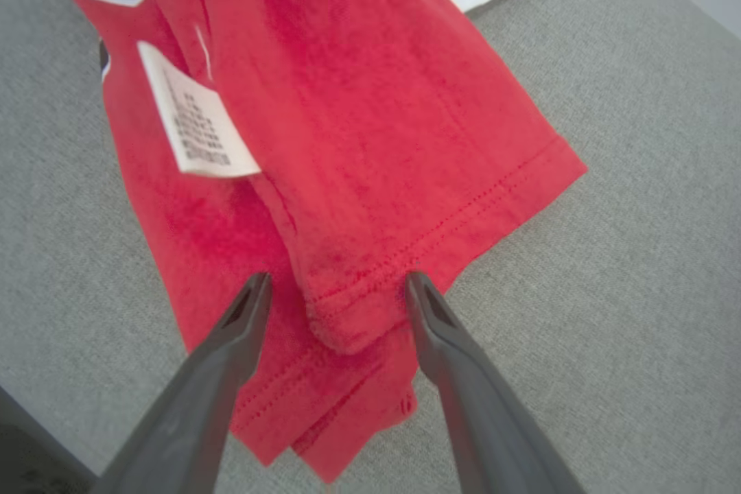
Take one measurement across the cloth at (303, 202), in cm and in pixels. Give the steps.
Physical size ≈ 15.0 cm
Edges: (155, 259), (537, 112)
Apparent size = √((537 - 155)² + (259 - 112)²) = 409 px
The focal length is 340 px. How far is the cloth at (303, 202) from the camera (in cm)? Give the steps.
Distance from the camera = focal length · physical size / apparent size = 340 · 15.0 / 409 = 12.5 cm
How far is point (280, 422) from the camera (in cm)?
10.8
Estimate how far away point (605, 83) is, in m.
0.166
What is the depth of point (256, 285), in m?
0.099
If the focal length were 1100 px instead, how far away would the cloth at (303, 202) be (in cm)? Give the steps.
Distance from the camera = focal length · physical size / apparent size = 1100 · 15.0 / 409 = 40.3 cm
